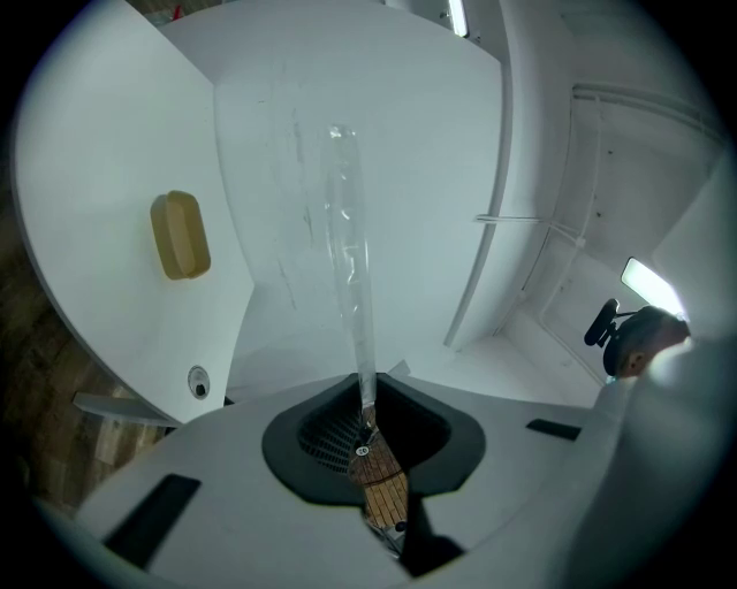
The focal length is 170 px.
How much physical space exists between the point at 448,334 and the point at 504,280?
70.2 cm

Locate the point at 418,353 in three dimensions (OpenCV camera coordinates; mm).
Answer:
(458, 566, 1531)

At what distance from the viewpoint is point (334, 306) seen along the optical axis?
0.896m

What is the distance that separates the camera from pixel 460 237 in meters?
0.920

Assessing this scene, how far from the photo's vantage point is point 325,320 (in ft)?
3.056

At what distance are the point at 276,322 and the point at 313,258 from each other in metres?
0.405

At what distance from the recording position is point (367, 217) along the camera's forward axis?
0.694 meters

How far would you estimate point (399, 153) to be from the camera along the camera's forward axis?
1.879 feet

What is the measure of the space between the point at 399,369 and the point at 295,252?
51.37 inches

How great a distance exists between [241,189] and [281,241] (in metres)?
0.239

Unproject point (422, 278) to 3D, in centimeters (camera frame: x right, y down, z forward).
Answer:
(31.3, -8.4, 100.3)

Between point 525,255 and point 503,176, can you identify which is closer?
point 503,176

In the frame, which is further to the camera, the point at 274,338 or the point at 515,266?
the point at 515,266

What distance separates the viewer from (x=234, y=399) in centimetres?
111.8

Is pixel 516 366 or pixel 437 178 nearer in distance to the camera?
pixel 437 178

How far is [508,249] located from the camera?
3.489ft

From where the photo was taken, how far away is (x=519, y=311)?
1.577 meters
